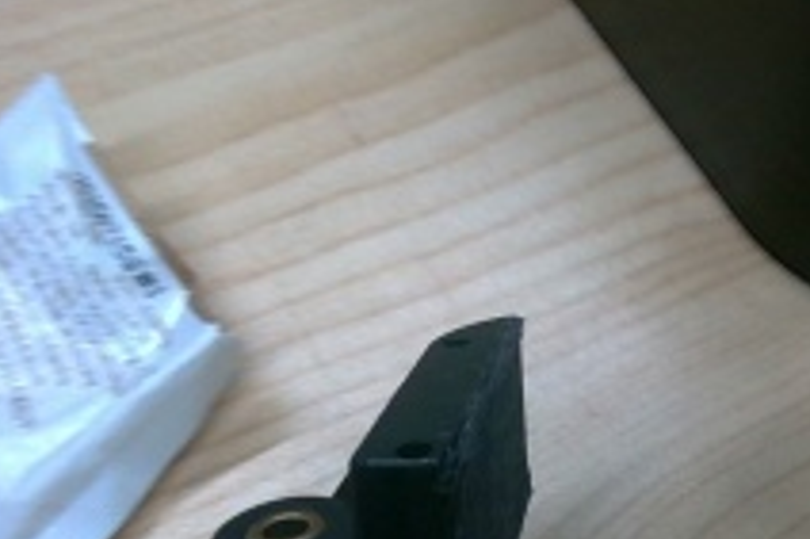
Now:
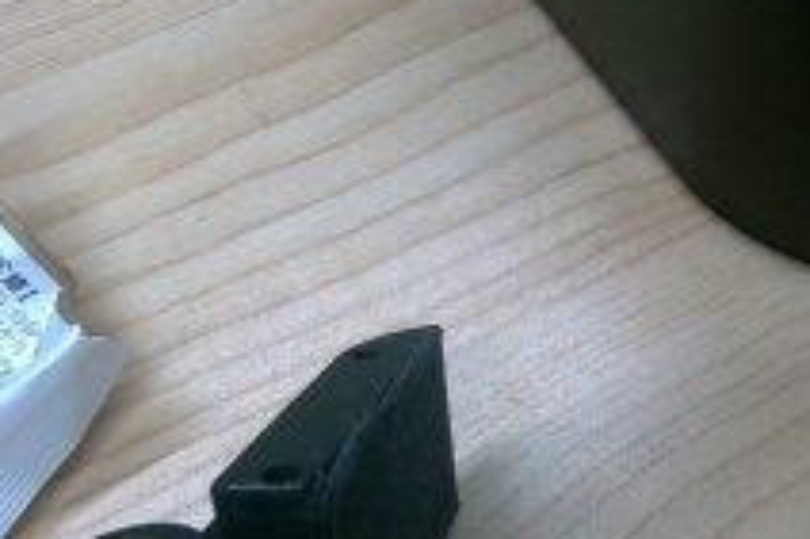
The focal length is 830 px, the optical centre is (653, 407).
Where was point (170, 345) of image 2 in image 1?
[275, 345]
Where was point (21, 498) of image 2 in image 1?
[147, 477]
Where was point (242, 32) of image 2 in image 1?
[336, 56]
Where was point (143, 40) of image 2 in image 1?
[243, 57]
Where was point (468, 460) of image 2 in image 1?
[548, 464]
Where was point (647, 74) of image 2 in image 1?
[720, 128]
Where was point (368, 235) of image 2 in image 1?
[457, 254]
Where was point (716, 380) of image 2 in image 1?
[770, 404]
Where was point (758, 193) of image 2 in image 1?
out of view
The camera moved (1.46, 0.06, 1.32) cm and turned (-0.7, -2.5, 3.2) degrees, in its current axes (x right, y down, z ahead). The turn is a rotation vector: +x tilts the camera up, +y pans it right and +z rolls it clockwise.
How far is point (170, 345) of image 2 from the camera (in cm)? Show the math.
Same point in image 1: (275, 345)
Lens distortion: small
Without the rotation = (275, 345) rotated by (0.7, 2.5, -3.2) degrees = (315, 356)
Parallax in x = 315 − 170 = 145 px
Pixels from centre = 315 − 653 = -338 px
Depth = (focal length × move right − pixels from centre × move ahead) ÷ parallax = (830 × 1.46 − (-338) × 1.32) ÷ 145 = (1211.8 − (-446.16)) ÷ 145 = 1657.96 ÷ 145 = 11.4 cm
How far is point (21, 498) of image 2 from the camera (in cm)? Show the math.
Same point in image 1: (147, 477)
Lens distortion: too large to triangulate
Depth by eye ≈ 10.0 cm
